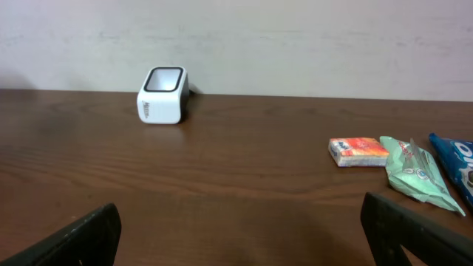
To center on the mint-green packet, the arm must translate right.
Moving straight along its axis, the tool tip reaches the level of the mint-green packet after 0.18 meters.
